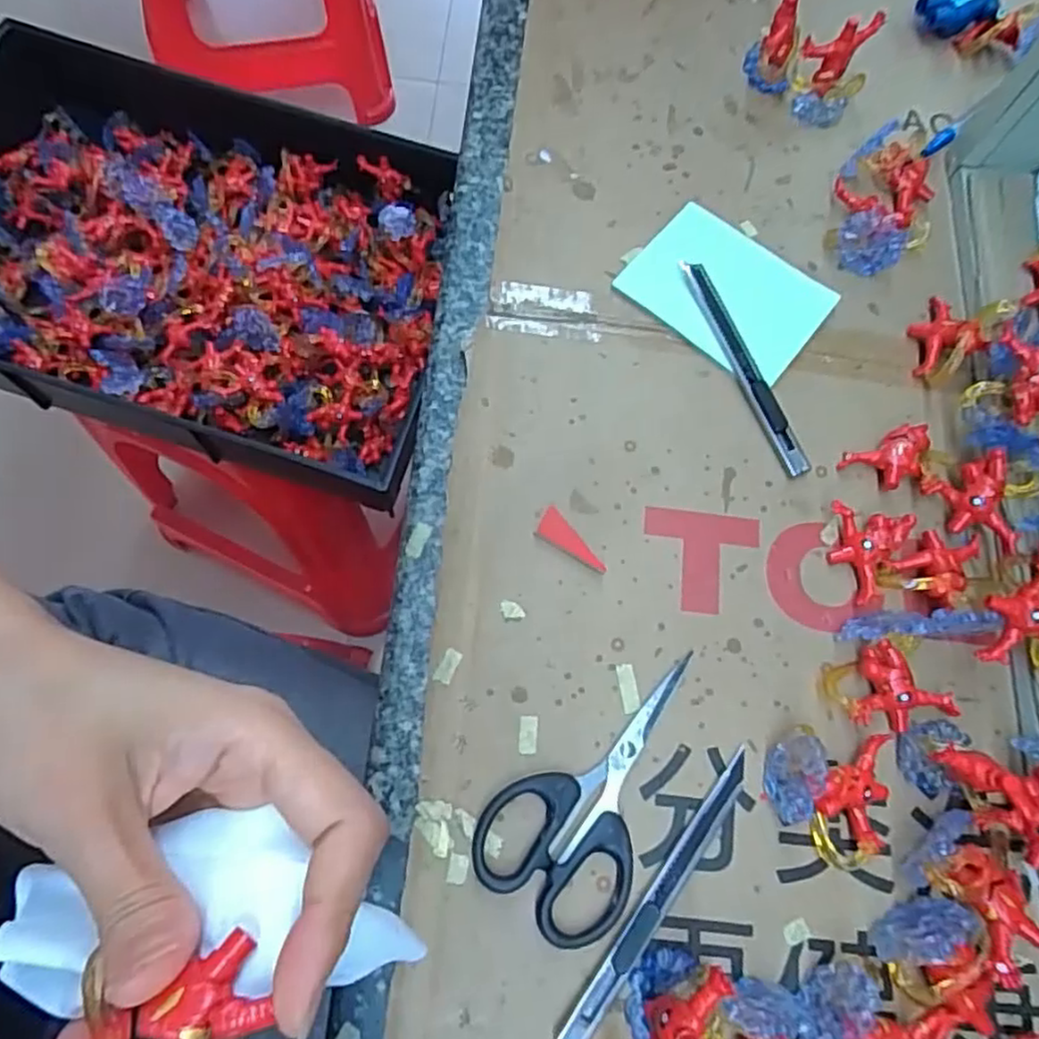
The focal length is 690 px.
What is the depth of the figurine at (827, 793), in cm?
29.1
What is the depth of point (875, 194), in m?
0.374
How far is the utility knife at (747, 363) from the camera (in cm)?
35.8
